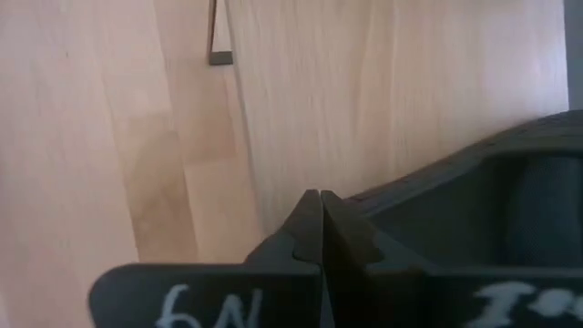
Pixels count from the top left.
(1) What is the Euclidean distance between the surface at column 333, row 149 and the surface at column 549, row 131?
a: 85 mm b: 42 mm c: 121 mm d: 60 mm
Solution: c
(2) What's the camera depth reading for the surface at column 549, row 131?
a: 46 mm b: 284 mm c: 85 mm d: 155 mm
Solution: d
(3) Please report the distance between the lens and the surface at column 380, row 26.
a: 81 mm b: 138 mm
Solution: b
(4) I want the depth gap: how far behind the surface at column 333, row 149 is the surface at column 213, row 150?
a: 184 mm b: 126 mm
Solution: b
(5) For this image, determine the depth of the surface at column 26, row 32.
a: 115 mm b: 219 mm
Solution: b
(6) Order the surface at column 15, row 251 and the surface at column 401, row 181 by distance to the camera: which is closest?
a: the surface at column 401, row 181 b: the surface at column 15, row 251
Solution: a
